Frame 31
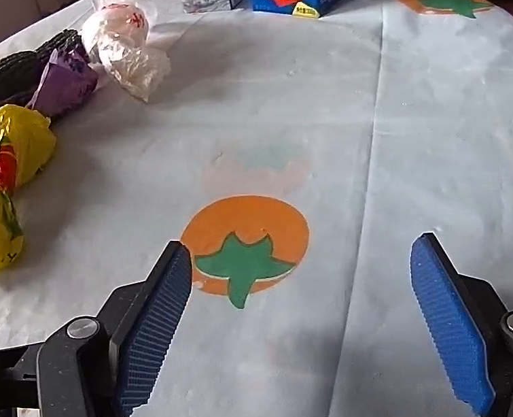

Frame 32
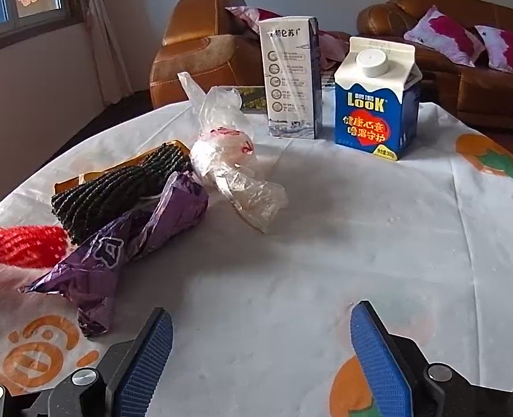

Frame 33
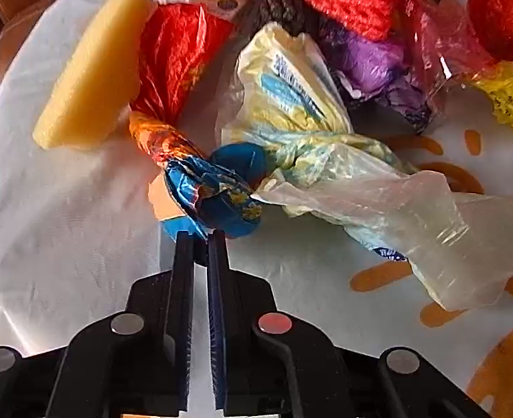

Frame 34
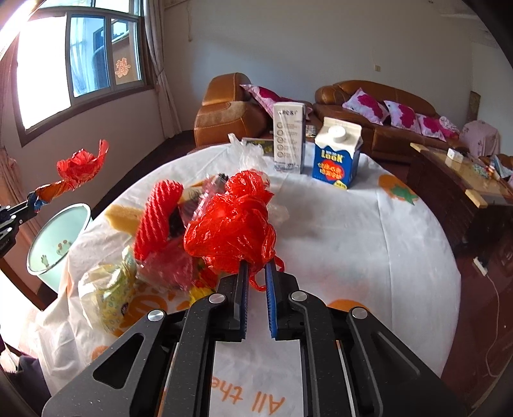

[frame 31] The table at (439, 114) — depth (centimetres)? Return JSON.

{"answer_cm": 19.7}

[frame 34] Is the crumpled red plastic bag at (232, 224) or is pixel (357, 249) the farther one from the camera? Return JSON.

{"answer": "pixel (357, 249)"}

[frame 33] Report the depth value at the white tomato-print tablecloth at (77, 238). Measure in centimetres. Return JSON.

{"answer_cm": 15.4}

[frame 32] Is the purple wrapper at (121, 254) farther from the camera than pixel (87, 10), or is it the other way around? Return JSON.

{"answer": "pixel (87, 10)"}

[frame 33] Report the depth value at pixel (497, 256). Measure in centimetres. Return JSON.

{"answer_cm": 10.1}

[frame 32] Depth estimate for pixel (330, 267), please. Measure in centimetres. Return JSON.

{"answer_cm": 20.4}

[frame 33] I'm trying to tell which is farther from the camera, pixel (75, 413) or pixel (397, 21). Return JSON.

{"answer": "pixel (397, 21)"}

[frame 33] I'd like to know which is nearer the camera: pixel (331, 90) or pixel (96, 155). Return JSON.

{"answer": "pixel (331, 90)"}

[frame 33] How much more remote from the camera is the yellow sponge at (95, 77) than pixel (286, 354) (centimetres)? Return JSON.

{"answer_cm": 8.8}

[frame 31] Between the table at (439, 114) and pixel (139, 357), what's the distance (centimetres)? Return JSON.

{"answer_cm": 18.3}

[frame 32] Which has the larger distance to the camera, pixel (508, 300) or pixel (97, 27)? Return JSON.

{"answer": "pixel (97, 27)"}

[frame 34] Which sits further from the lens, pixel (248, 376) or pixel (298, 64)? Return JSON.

{"answer": "pixel (298, 64)"}

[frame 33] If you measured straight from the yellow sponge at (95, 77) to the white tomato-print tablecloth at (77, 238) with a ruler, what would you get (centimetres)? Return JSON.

{"answer_cm": 6.9}

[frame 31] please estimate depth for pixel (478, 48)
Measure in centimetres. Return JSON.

{"answer_cm": 23.2}

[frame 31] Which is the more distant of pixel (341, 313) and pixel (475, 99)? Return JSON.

{"answer": "pixel (475, 99)"}

